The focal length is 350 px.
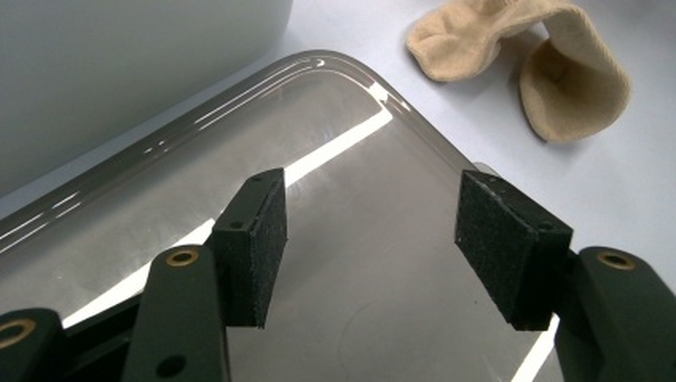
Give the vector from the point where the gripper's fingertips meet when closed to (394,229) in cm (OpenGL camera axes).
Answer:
(1.4, -1.0, -3.2)

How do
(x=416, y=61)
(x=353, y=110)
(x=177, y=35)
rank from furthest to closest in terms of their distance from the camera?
(x=416, y=61), (x=353, y=110), (x=177, y=35)

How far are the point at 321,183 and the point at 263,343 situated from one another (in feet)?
0.212

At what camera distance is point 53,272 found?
113mm

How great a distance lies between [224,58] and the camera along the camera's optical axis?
14.5 centimetres

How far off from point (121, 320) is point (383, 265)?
9.5 cm

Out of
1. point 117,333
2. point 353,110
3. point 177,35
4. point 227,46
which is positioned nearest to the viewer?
point 117,333

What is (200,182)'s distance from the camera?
0.136 m

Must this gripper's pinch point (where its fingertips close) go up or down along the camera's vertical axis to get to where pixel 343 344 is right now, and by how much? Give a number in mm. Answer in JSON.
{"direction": "down", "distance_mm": 48}

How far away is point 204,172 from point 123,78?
0.139ft

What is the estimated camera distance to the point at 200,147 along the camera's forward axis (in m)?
0.141

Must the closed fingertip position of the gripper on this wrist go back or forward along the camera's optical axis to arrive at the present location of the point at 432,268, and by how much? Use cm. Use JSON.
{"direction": "forward", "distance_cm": 2.9}

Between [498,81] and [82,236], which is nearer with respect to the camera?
[82,236]

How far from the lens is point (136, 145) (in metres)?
0.136

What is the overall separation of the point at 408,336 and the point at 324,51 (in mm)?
138

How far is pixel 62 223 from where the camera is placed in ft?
0.394

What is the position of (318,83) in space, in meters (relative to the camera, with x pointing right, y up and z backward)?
(-0.009, 0.051, -0.166)

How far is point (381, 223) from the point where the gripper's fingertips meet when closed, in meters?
0.034

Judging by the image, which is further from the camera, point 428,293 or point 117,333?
point 428,293

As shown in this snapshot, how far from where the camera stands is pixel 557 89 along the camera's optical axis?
0.631ft

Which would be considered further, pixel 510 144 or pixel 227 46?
pixel 510 144

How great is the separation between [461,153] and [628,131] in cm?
11.7

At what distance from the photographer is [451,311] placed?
0.444 feet

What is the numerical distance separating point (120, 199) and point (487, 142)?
166 mm

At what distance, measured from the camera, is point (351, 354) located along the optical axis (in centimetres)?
12.2

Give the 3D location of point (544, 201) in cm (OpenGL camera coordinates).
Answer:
(10.2, -0.6, -16.8)

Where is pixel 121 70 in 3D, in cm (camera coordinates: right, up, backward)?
(-7.0, 3.9, -11.2)
